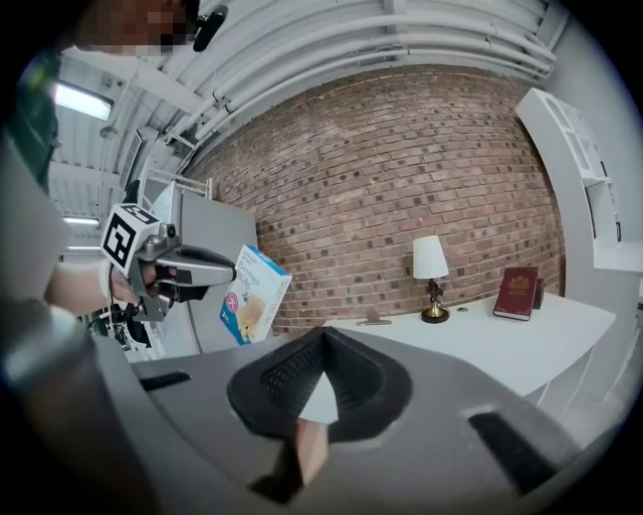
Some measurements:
[request] What's the z-distance of pixel (311, 139) from the camera (m)? Leave out the unit.
[reply] 0.911
[request] Compute the depth of pixel (457, 288) in camera coordinates. [m] Leave out the unit.
[reply] 0.642
[request] From where the camera stands, is pixel (330, 243) or pixel (229, 192) closer?
[reply] pixel (330, 243)
[request] please estimate depth for pixel (402, 228)
[m] Leave out the unit.
[reply] 0.743
[request] Say the depth of pixel (315, 176). [m] Leave out the unit.
[reply] 0.900
[request] Depth to pixel (294, 303), please. [m] Leave out the unit.
[reply] 0.945
